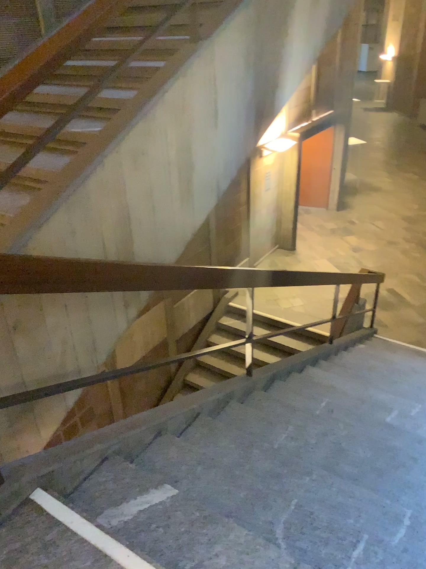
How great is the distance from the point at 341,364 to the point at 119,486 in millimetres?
2980

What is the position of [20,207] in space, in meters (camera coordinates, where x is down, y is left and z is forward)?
(-0.28, 0.76, 1.86)

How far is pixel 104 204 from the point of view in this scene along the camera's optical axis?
6.41 feet

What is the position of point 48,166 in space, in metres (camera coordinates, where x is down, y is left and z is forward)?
(-0.64, 0.93, 2.69)

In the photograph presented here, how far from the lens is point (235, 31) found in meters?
2.46

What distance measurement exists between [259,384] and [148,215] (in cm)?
166

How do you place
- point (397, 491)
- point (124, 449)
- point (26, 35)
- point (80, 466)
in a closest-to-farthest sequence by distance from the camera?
1. point (80, 466)
2. point (124, 449)
3. point (397, 491)
4. point (26, 35)

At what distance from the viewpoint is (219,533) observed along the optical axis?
167 centimetres

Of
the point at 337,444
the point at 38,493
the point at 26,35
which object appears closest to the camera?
the point at 38,493

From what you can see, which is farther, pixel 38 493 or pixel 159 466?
pixel 159 466

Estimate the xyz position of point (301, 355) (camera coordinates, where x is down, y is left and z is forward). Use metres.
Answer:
(0.70, -0.81, 4.27)

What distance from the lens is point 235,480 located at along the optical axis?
2078 mm

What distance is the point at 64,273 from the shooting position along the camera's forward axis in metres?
1.56

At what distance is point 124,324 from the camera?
2.22 meters

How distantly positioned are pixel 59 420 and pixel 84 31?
5.04 feet

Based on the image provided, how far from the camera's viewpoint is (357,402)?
344cm

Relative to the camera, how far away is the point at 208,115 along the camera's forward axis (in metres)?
2.41

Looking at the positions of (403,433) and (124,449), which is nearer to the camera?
(124,449)

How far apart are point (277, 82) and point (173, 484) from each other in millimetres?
2300

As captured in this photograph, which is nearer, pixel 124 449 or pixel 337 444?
pixel 124 449

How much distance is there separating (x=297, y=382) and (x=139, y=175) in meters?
2.26

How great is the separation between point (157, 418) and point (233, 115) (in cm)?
166

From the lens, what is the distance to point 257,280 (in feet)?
9.10
